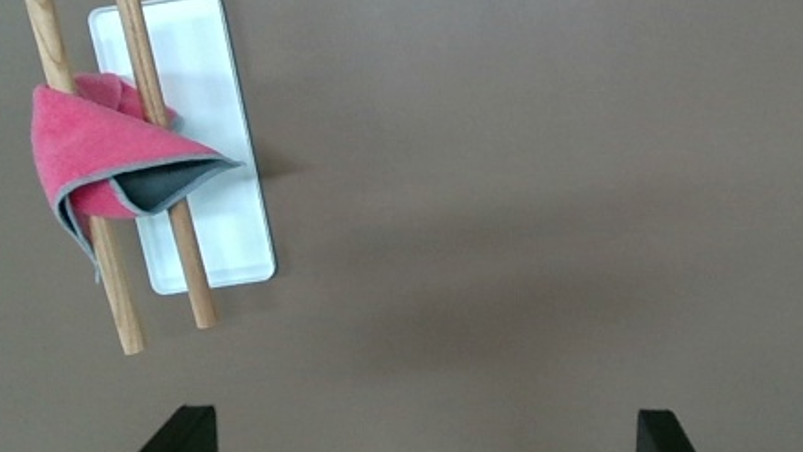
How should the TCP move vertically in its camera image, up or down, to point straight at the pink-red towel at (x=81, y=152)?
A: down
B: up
B: up

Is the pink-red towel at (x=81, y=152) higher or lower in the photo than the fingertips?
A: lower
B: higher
B: higher

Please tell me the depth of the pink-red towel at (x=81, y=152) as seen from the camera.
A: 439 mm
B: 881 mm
A: 439 mm

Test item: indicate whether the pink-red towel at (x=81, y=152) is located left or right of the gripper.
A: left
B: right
A: left

